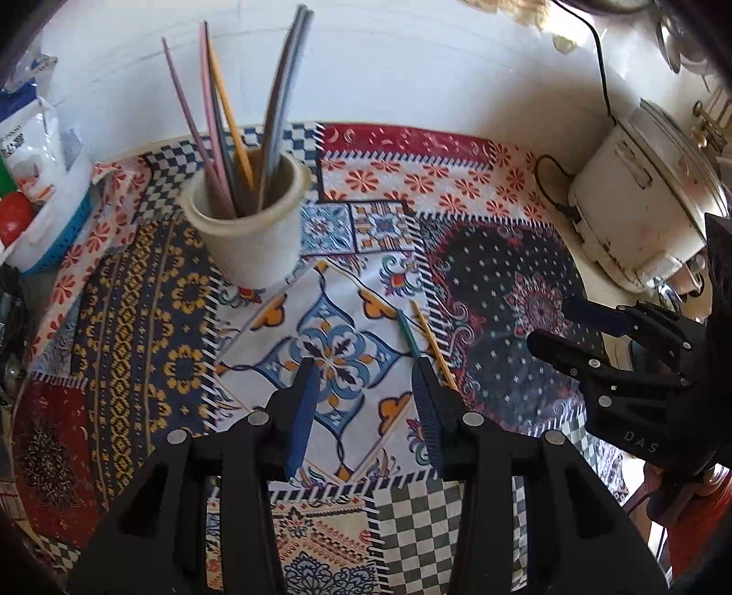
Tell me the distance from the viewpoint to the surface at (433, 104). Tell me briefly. From the viewpoint of this photo, the surface at (433, 104) is 296 millimeters away.
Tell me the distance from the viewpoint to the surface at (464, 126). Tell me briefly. From the viewpoint of this photo, the surface at (464, 126) is 331 millimeters away.
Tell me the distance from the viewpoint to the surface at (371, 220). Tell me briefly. From the viewpoint of this photo, the surface at (371, 220) is 296 millimeters away.
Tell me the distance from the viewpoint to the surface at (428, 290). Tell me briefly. From the viewpoint of this photo, the surface at (428, 290) is 270 millimeters away.
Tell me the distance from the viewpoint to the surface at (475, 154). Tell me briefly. From the viewpoint of this photo, the surface at (475, 154) is 355 millimeters away.
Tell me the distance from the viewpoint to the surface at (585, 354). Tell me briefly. From the viewpoint of this photo, the surface at (585, 354) is 112 millimeters away.
